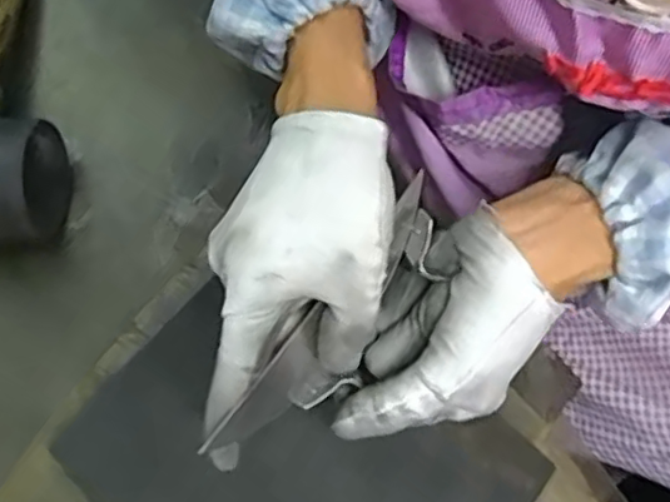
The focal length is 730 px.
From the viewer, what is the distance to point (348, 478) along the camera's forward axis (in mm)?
397

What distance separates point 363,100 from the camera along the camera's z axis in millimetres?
305

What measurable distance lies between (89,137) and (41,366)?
141 mm

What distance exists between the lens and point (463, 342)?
322 mm

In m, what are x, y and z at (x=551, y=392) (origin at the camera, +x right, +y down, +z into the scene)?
(0.118, 0.075, 0.425)

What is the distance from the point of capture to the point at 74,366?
16.33 inches

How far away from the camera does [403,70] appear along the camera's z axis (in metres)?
0.403

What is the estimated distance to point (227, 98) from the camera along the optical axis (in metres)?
0.454

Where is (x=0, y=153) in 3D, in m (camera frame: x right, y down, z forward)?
(-0.178, -0.052, 0.371)

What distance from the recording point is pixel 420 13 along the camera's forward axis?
32.5 centimetres

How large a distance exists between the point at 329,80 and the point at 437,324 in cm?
11.7

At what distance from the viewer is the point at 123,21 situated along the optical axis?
47.1cm

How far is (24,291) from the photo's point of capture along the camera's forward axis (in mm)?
424

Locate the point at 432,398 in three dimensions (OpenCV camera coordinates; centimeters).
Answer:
(4.0, 6.0, 32.4)
